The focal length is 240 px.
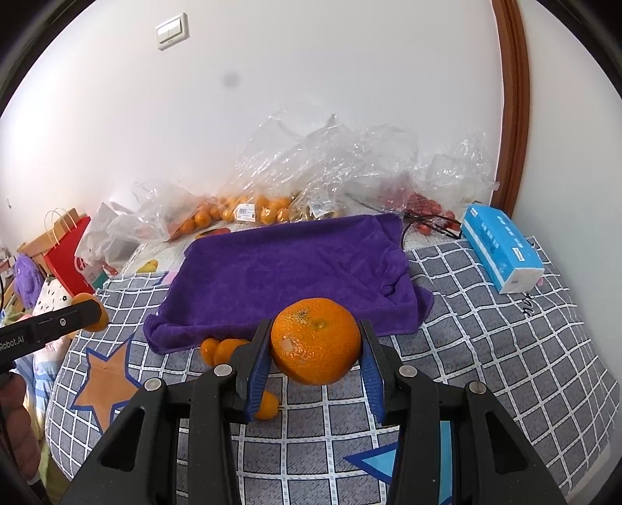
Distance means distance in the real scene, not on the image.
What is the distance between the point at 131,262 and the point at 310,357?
559 mm

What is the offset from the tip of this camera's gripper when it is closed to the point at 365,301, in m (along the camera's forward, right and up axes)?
(0.167, 0.062, -0.010)

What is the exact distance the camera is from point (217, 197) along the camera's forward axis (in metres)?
0.520

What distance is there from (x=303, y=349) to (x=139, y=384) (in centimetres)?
29.1

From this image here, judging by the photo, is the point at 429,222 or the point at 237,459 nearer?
the point at 237,459

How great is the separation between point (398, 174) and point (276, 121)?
23.0cm

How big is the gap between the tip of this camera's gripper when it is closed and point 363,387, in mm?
134

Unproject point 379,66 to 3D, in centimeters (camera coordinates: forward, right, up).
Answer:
(35.4, 13.2, 40.9)

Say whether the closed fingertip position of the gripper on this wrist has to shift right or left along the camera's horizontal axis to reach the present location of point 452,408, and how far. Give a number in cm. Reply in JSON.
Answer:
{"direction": "right", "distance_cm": 4.4}

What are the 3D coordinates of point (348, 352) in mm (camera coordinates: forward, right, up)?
(92, 13, -36)

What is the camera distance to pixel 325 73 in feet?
1.228

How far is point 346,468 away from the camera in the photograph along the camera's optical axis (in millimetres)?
153

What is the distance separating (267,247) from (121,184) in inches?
22.02

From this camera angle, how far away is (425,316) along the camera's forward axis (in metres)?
0.271

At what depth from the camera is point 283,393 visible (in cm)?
22.3

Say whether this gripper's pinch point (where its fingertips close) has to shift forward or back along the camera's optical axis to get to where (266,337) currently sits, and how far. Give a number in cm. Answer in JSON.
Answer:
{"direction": "back", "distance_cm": 3.0}

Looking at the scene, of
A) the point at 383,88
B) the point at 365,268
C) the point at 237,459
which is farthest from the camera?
the point at 383,88

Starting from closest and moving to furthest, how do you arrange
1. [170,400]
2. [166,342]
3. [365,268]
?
[170,400] < [166,342] < [365,268]

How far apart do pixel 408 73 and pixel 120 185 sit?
2.707 feet

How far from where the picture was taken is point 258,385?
0.257 ft

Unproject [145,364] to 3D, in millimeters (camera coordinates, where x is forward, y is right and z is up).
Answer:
(247, -234, -138)

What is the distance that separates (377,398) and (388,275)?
10.04 inches

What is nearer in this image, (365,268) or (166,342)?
(166,342)

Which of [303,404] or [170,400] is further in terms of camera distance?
[303,404]

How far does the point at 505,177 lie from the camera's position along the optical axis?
441 mm

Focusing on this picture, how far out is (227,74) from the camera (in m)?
0.368

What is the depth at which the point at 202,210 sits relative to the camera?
50.6 centimetres
